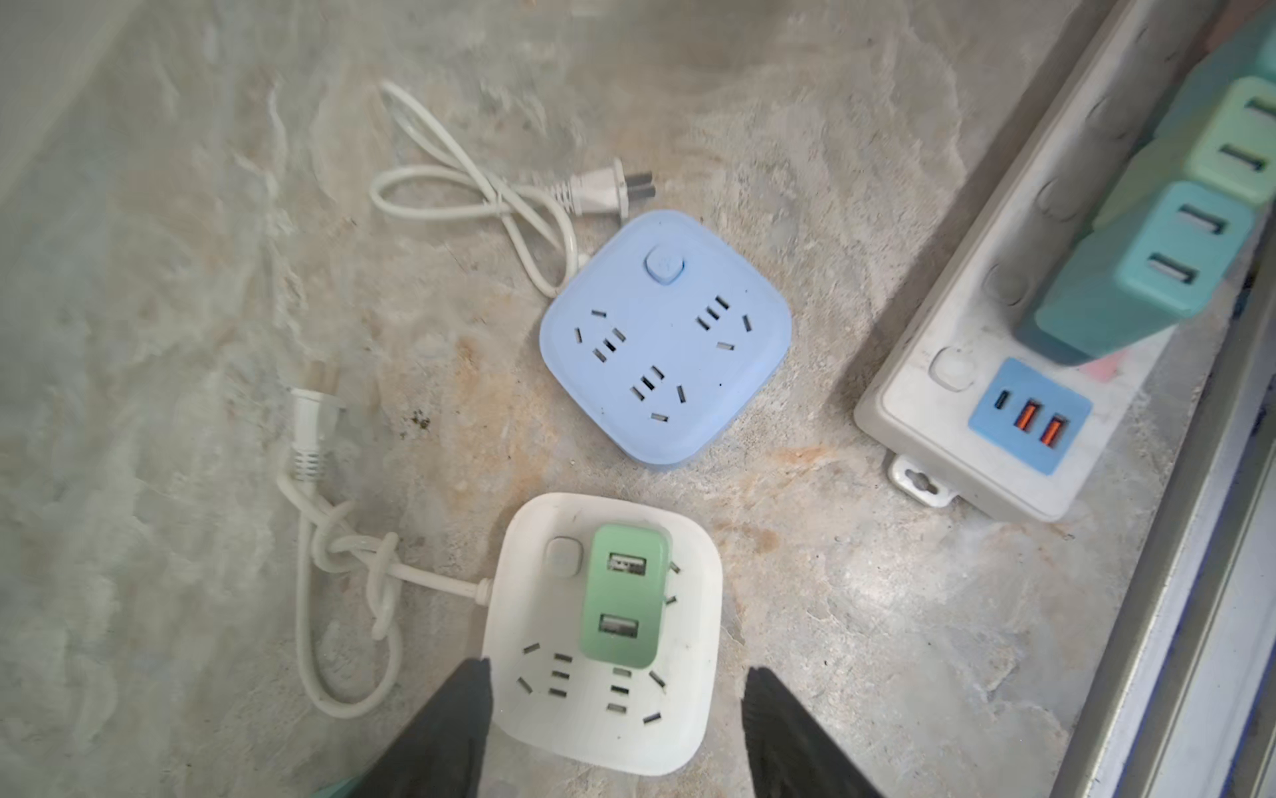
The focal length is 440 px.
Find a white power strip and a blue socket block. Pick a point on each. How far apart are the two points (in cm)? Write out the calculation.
White power strip: at (622, 719), depth ≈ 18.0 cm
Blue socket block: at (1030, 413), depth ≈ 17.6 cm
Offset in the image plane ≈ 19.9 cm
Depth offset = 18.0 − 17.6 = 0.4 cm
Total distance = √(offset in the image plane² + depth offset²) = √(19.9² + 0.4²) = 19.9 cm
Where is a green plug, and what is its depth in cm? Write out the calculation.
Pixel: (622, 610)
Edges: (586, 590), (664, 601)
Size in the image = √((664 − 586)² + (601 − 590)²) = 79 px
True size ≈ 2.5 cm
Depth = focal length × true size / size in the image = 440 × 2.5 / 79 = 13.9 cm
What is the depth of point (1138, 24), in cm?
20.0
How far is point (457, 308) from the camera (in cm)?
25.6
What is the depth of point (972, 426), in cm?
17.8
